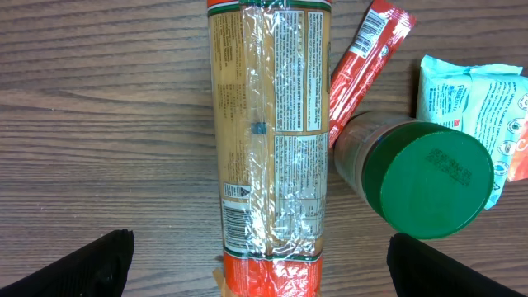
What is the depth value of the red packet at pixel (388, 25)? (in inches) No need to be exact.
8 inches
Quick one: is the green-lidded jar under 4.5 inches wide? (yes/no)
yes
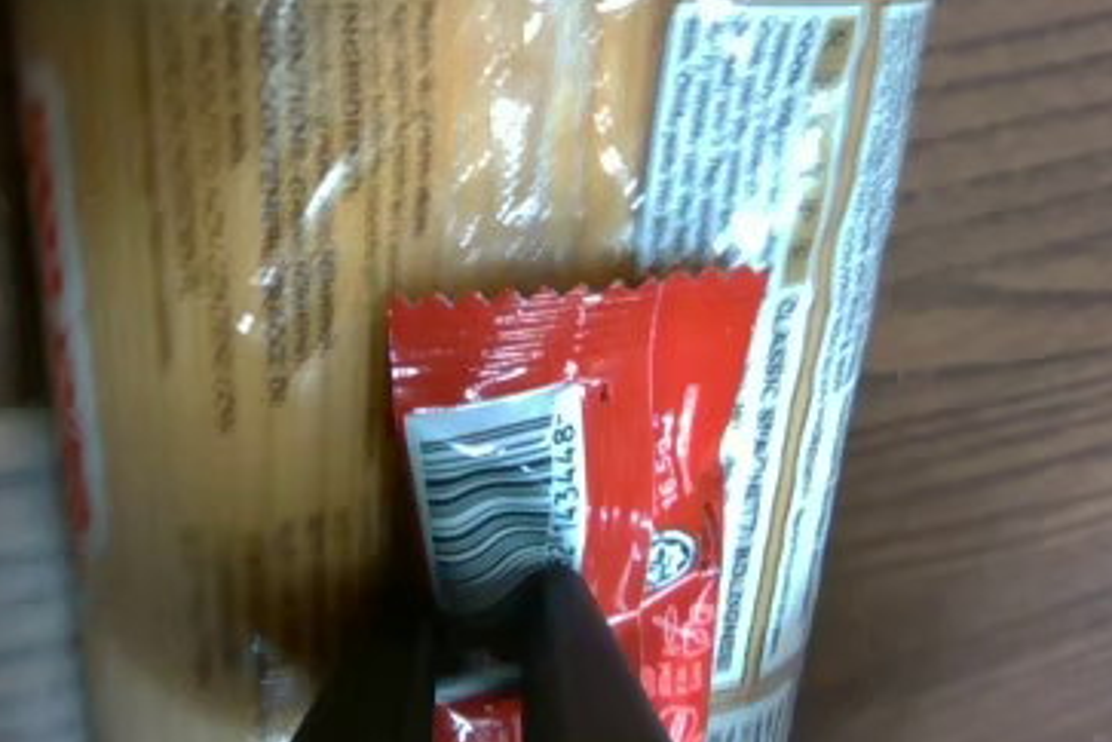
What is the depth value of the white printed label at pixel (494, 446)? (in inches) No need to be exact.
3 inches
